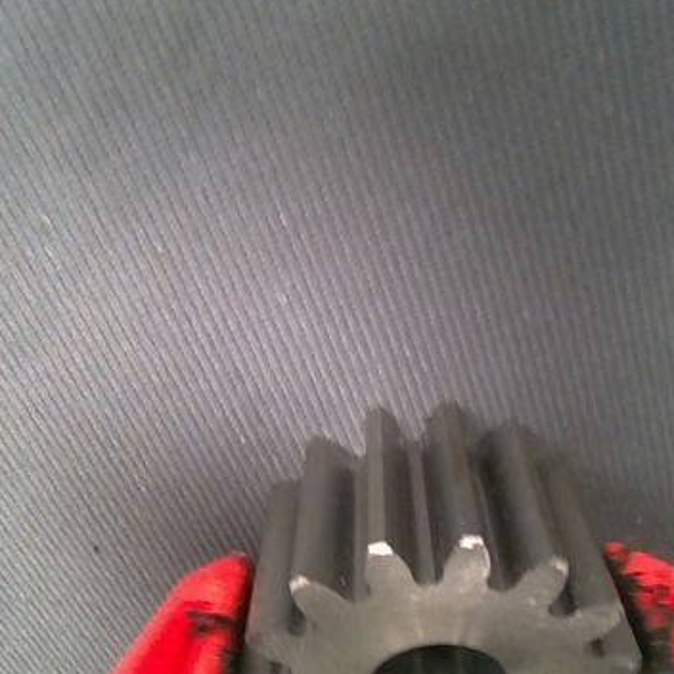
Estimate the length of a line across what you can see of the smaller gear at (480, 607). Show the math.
Actual size ≈ 3.7 cm
Edges: (254, 595), (623, 615)
Apparent size = √((623 - 254)² + (615 - 595)²) = 370 px
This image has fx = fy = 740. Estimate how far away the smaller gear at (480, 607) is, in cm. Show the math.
Depth = focal length · actual size / apparent size = 740 · 3.7 / 370 = 7.4 cm
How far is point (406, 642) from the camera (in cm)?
7.3
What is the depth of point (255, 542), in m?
0.102
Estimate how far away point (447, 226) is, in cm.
8.1
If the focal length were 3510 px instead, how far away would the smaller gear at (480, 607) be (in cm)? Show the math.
Depth = focal length · actual size / apparent size = 3510 · 3.7 / 370 = 35.1 cm
